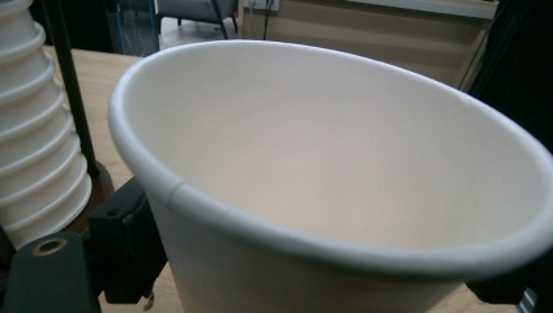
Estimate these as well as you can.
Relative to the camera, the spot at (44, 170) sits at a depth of 5 in.
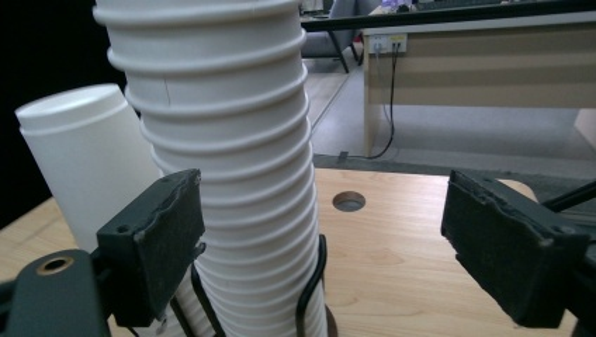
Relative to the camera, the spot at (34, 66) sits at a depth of 41 in.
